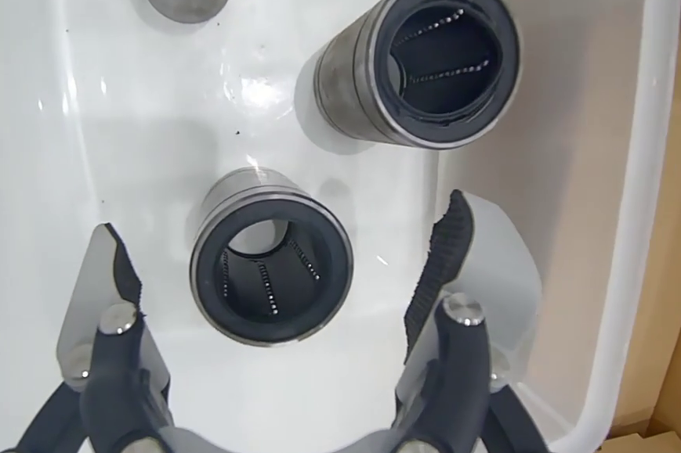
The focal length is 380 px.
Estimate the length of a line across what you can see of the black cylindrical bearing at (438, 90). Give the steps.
Physical span ≈ 5.0 cm
Edge pixels: (373, 7), (475, 137)
Apparent span = √((475 − 373)² + (137 − 7)²) = 165 px
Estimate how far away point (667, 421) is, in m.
0.265
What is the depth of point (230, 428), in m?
0.211
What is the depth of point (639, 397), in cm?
26.7
